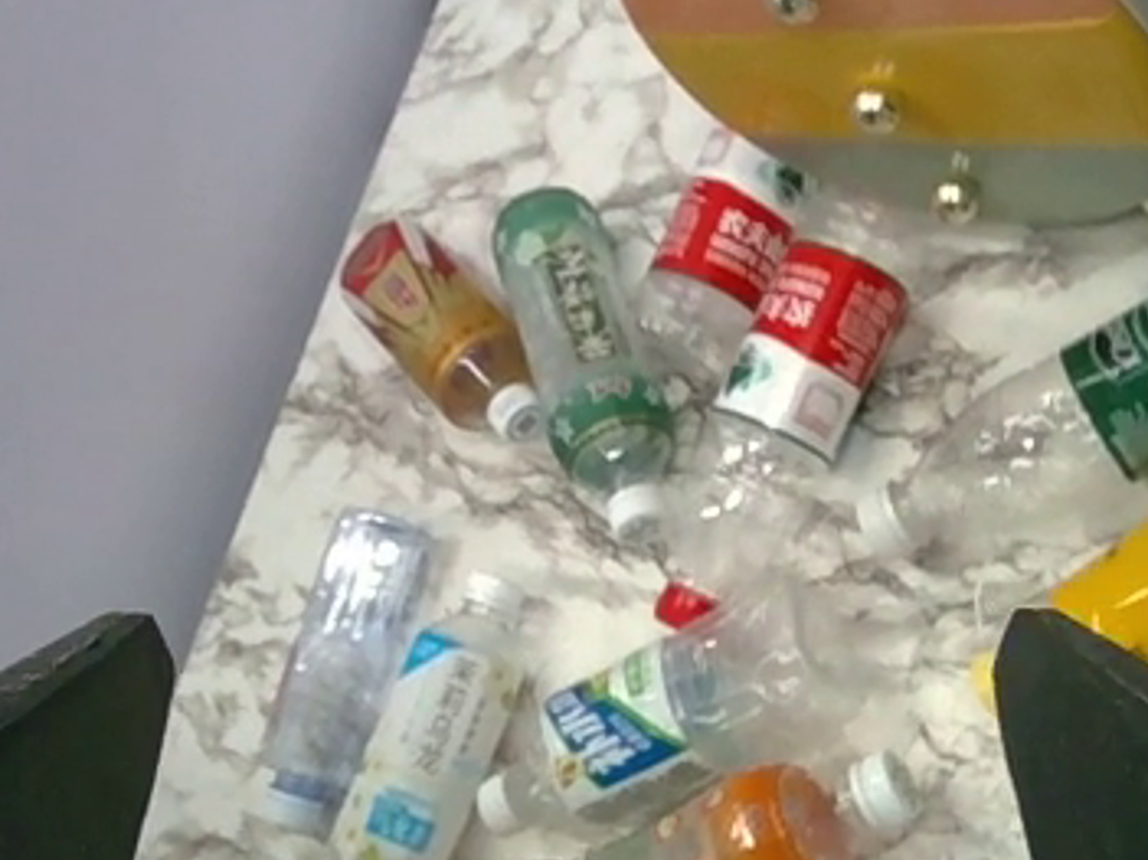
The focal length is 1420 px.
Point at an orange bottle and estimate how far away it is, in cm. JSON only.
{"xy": [439, 322], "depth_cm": 80.6}
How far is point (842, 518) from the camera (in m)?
0.680
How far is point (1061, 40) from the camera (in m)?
0.499
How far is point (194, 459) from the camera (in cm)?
97.7
